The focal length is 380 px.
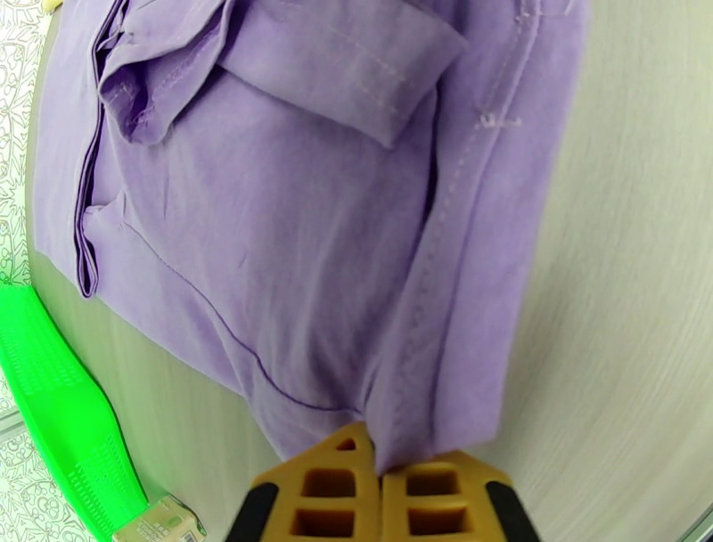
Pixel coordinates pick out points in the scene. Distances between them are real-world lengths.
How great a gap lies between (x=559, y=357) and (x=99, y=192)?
0.23m

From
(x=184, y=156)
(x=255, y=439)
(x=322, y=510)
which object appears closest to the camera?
(x=322, y=510)

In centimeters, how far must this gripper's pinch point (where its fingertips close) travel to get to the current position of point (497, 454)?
4.8

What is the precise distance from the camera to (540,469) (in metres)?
0.10

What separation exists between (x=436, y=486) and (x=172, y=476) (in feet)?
0.78

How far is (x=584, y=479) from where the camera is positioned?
0.10m

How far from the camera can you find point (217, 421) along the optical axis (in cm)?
16.2

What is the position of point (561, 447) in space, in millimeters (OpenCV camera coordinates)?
(64, 60, 99)

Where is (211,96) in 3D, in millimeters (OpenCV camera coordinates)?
(-56, -60, 115)

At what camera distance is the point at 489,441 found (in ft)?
0.36

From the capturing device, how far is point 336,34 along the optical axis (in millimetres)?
85

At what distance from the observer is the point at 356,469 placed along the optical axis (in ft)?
0.22

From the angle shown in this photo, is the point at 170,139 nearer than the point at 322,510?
No

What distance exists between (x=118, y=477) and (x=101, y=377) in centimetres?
12.5

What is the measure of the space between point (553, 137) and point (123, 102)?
159 millimetres

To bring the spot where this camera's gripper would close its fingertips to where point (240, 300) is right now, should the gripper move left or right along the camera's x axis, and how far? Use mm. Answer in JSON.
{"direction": "left", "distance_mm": 48}

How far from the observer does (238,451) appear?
0.532 ft

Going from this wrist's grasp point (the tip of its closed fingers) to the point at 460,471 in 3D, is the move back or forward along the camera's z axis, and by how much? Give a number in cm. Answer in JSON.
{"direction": "back", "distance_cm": 2.5}

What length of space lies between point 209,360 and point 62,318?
23.1 cm

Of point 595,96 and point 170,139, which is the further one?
point 170,139

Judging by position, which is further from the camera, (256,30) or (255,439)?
(255,439)

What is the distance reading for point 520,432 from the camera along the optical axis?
0.10m

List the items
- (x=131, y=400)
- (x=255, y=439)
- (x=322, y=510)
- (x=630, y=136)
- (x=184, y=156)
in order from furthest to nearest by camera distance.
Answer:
(x=131, y=400) > (x=255, y=439) > (x=184, y=156) > (x=630, y=136) > (x=322, y=510)

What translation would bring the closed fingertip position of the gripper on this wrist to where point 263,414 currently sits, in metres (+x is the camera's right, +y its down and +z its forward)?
(-0.043, 0.010, 0.044)

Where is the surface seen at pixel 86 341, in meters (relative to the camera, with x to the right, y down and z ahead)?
(-0.223, 0.061, 0.224)

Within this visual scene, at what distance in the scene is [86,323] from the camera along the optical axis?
0.21m

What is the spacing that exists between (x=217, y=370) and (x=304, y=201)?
3.50 inches
